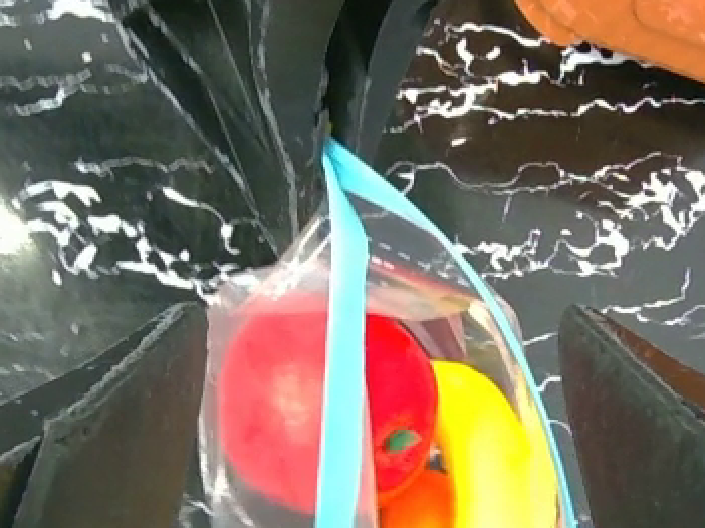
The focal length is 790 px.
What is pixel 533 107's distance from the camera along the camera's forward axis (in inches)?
19.27

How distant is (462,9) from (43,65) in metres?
0.25

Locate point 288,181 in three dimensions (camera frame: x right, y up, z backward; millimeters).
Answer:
(-15, 20, -189)

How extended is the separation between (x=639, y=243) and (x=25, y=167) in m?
0.36

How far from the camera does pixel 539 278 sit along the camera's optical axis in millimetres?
460

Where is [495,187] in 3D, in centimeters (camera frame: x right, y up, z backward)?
(8.6, 4.6, -46.7)

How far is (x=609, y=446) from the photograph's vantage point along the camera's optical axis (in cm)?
11.9

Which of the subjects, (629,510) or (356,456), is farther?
(356,456)

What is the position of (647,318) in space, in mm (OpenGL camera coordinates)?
(180, -33, -473)

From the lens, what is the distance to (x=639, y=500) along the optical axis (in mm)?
105

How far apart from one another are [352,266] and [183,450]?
0.06 m

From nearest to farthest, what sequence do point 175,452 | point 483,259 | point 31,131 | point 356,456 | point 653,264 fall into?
point 175,452 → point 356,456 → point 31,131 → point 483,259 → point 653,264

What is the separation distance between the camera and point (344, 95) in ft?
0.59

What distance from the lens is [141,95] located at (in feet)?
1.39

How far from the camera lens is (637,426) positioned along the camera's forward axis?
105 mm

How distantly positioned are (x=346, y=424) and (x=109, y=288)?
0.26 metres

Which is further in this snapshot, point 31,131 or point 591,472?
point 31,131

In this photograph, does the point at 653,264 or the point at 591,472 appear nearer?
the point at 591,472

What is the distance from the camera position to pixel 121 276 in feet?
1.31

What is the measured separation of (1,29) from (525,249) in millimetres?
313

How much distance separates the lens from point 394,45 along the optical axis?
172 mm

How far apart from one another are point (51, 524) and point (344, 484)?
0.09 metres

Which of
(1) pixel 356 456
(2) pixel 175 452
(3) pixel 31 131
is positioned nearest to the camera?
(2) pixel 175 452
